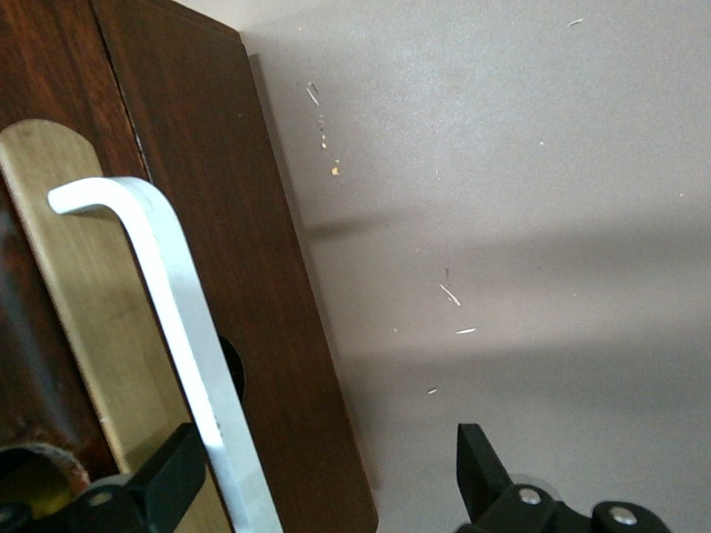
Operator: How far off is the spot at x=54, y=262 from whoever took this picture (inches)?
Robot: 5in
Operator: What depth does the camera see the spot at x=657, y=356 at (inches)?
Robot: 9in
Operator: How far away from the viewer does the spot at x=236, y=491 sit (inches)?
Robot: 5in
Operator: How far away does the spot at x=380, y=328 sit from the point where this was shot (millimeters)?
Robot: 276mm
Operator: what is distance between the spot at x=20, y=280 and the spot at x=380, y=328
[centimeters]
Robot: 20cm
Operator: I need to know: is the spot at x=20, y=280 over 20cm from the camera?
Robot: no
